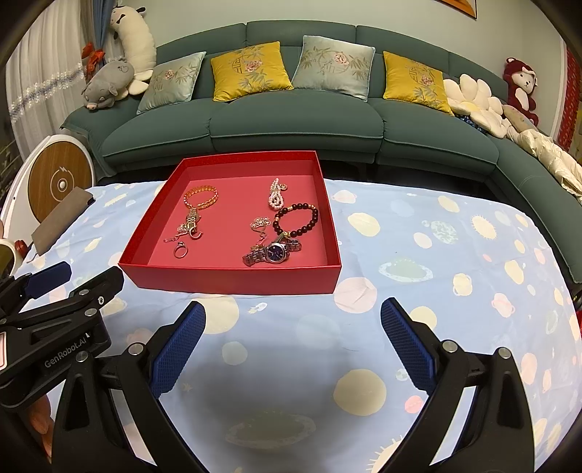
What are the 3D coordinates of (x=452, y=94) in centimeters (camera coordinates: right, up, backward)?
(98.2, 86.0, -88.7)

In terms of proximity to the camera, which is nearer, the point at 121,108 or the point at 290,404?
the point at 290,404

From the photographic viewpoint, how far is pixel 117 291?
0.118 m

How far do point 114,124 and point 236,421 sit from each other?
1.473 m

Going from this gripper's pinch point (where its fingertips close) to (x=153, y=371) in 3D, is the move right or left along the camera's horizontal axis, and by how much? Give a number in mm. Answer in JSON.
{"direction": "left", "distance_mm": 50}

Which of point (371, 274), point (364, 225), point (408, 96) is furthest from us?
point (408, 96)

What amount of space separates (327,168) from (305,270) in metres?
1.029

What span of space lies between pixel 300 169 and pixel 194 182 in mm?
199

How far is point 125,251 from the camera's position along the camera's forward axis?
20.8 cm

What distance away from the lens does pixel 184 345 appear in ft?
0.276

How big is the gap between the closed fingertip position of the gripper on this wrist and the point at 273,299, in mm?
103

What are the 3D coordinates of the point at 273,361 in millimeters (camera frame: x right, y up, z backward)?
(-16, -114, -181)

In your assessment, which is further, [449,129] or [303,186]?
[449,129]

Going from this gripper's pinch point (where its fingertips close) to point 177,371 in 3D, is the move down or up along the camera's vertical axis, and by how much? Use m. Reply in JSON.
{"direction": "down", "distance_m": 0.020}

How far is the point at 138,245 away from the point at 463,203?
0.549 metres

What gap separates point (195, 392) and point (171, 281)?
0.118 m

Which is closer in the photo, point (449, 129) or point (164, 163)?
point (449, 129)

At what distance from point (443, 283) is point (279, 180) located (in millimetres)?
302

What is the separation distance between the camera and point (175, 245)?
0.279m

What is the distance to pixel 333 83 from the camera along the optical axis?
0.953 m

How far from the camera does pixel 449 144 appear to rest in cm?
73.1

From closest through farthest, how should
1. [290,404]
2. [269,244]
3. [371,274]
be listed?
[290,404] → [371,274] → [269,244]

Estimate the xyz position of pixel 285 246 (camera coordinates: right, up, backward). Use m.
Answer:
(-0.007, -0.011, -0.255)

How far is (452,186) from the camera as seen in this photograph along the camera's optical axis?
41.31 inches

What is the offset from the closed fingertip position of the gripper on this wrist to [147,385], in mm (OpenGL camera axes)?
(-46, -10, 82)

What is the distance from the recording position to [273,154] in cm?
36.0

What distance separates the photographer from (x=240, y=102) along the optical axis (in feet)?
2.868
